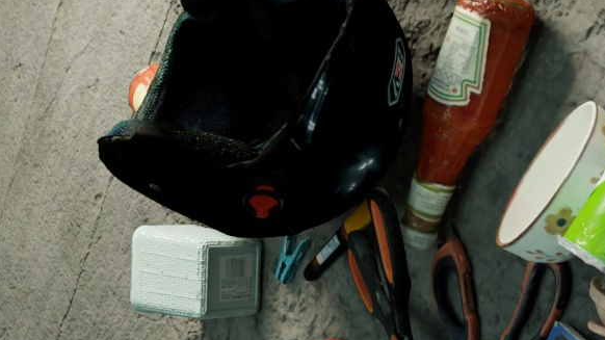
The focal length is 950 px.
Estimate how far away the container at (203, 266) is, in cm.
96.8
